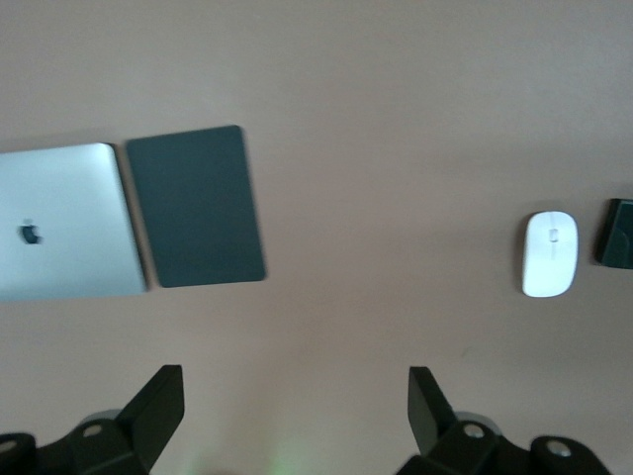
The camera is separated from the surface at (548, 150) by 45.1 cm.
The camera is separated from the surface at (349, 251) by 50.8 cm.
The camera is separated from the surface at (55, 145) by 50.1 cm.
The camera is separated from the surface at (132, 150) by 49.3 cm.
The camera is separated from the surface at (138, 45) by 45.6 cm.
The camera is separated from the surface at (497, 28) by 41.9 cm.
